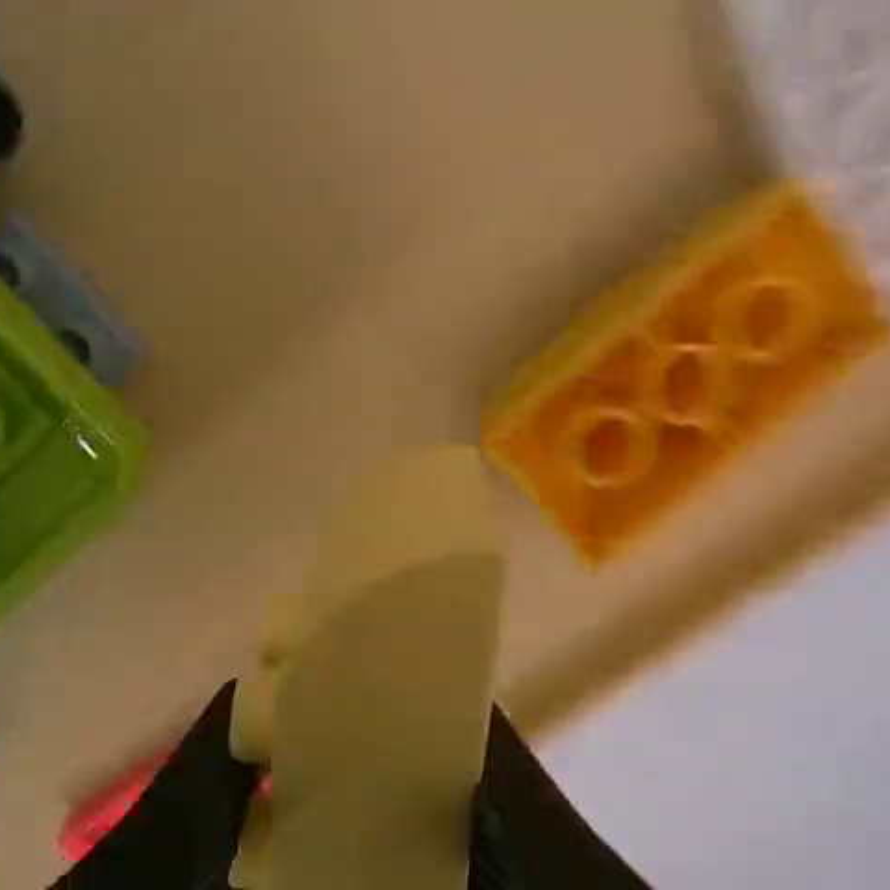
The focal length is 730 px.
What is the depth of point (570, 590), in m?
0.142
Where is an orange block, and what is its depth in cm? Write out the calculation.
Pixel: (705, 351)
Endpoints: (527, 489), (841, 242)
Apparent size = sqrt((841 - 527)**2 + (489 - 242)**2) = 400 px
Actual size ~ 6.1 cm
Depth = focal length * actual size / apparent size = 730 * 6.1 / 400 = 11.1 cm
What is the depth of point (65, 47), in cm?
11.8
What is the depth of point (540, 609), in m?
0.143
